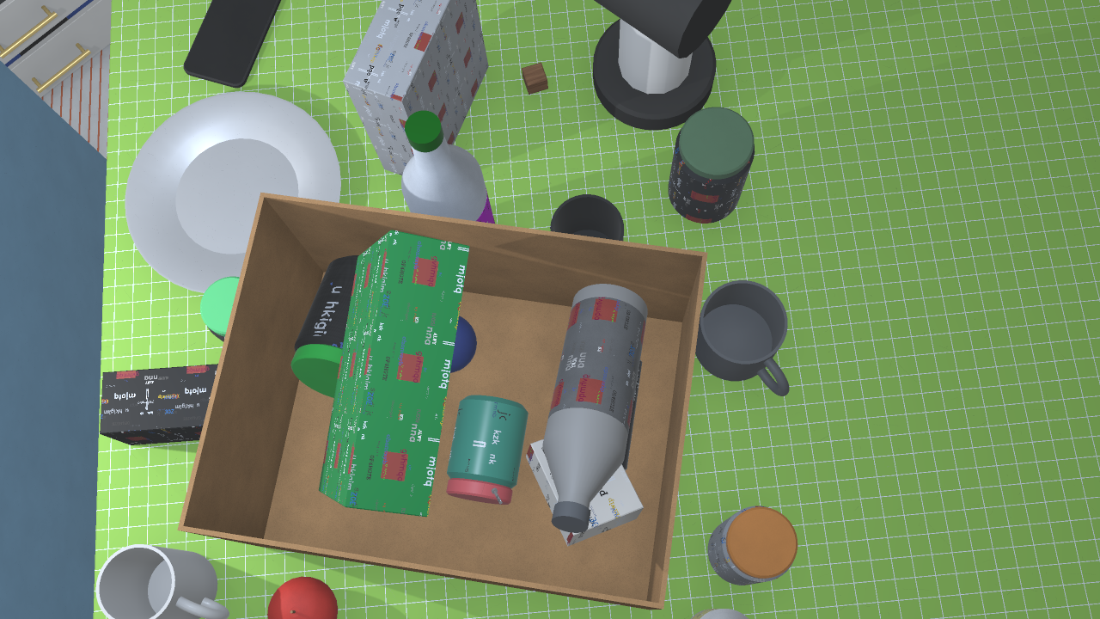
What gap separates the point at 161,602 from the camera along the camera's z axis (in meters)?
1.06

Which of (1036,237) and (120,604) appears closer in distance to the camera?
(120,604)

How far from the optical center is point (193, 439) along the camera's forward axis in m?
1.11

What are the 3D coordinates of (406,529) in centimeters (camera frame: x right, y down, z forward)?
(-14.5, 22.3, 107.6)

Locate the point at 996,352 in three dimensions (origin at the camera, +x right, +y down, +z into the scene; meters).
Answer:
(0.465, 0.045, 1.105)

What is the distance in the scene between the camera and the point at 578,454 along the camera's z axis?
0.86m

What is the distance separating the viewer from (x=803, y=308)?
1126 millimetres

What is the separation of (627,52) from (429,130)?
0.32 metres

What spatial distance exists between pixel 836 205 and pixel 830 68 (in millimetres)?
167

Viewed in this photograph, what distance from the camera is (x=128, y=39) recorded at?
1248 millimetres

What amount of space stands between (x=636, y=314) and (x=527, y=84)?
36.4 centimetres

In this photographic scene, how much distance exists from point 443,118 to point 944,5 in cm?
59.2

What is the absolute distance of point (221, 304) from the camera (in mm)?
1006

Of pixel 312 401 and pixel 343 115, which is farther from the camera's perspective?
pixel 343 115

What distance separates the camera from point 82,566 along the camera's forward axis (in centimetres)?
161.0

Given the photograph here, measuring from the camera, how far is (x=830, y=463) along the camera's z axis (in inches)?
42.53

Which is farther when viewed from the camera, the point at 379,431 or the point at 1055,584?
the point at 1055,584
